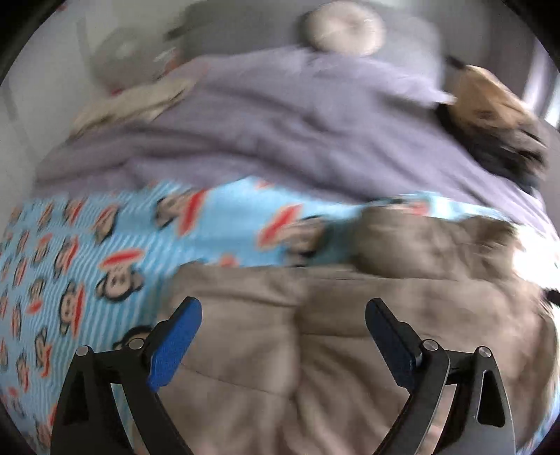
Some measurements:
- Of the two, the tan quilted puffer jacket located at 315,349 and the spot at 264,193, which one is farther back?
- The spot at 264,193
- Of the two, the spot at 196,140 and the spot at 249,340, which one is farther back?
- The spot at 196,140
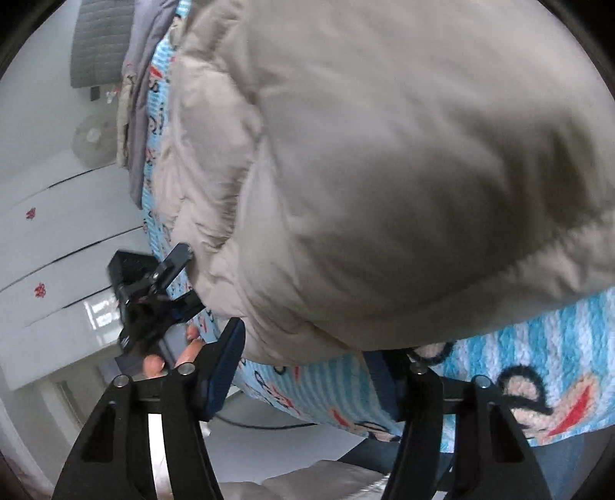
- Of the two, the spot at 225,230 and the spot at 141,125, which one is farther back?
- The spot at 141,125
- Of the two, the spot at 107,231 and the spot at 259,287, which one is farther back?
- The spot at 107,231
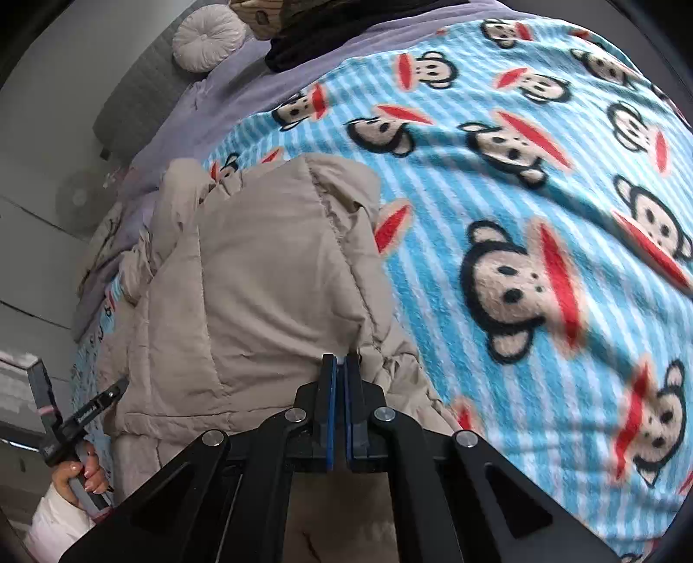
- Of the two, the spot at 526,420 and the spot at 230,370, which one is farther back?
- The spot at 230,370
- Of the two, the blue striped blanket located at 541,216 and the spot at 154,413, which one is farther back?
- The spot at 154,413
